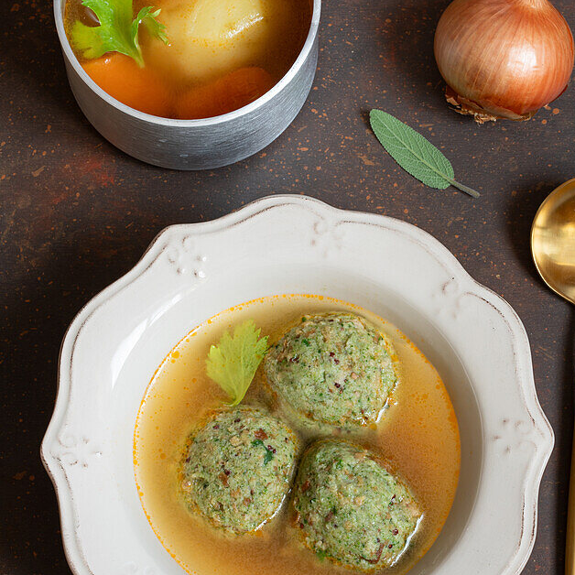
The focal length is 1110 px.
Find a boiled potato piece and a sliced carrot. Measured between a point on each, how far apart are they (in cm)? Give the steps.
Boiled potato piece: at (218, 22), depth ≈ 49.3 cm
Sliced carrot: at (224, 93), depth ≈ 49.7 cm
Difference in the image plane ≈ 3.1 cm
Depth difference = 49.7 − 49.3 = 0.4 cm
Distance = √(difference in the image plane² + depth difference²) = √(3.1² + 0.4²) = 3.1 cm
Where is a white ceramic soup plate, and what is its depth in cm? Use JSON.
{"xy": [344, 276], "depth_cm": 49.2}
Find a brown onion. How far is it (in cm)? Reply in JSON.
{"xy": [504, 49], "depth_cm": 51.5}
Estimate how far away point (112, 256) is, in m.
0.54
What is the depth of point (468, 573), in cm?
46.5
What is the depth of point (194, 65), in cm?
49.4
